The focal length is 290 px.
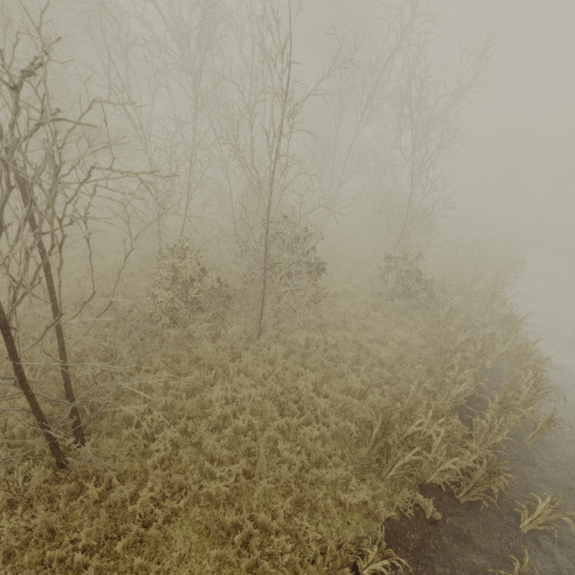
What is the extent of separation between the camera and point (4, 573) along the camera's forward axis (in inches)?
178

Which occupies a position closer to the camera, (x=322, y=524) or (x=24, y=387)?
(x=24, y=387)

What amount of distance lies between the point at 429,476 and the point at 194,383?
6320 mm

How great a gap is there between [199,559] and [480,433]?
23.1ft

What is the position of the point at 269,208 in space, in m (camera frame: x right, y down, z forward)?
(-0.50, -2.12, 7.76)

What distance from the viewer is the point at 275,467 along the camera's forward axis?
6445 millimetres

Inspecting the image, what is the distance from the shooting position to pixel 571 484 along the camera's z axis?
25.1 feet

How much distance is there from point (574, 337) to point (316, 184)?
96.5ft

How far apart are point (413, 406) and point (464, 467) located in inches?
94.3

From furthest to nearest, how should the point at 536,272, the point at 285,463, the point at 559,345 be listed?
1. the point at 536,272
2. the point at 559,345
3. the point at 285,463

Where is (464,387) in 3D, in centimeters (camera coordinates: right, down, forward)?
(513, 290, 831)

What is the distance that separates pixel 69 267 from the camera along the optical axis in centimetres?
1148

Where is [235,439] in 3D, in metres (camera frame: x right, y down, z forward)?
(-1.26, 3.71, 7.01)

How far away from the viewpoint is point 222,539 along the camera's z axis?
5.07 m

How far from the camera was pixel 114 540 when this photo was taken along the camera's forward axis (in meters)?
5.07

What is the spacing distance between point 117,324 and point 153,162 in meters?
5.57

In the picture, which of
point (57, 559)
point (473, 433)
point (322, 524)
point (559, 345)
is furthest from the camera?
point (559, 345)

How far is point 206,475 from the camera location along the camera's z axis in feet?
20.4

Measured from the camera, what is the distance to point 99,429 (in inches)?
256

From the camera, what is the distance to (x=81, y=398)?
476 cm

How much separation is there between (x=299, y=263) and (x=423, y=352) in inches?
230

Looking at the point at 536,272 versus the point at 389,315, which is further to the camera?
the point at 536,272

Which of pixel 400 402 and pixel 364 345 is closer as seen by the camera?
pixel 400 402
